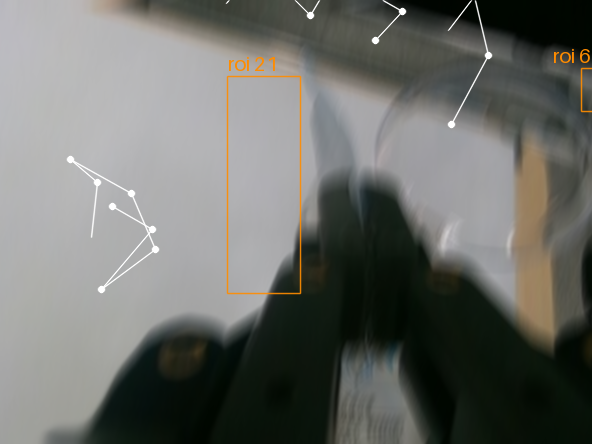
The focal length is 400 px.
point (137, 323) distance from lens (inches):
9.7
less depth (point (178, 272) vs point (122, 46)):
point (178, 272)
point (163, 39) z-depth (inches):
13.7
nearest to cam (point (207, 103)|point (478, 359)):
point (478, 359)
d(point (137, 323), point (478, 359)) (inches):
9.1
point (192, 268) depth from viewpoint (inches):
10.5
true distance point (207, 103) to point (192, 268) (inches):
5.5
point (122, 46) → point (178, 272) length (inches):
7.9
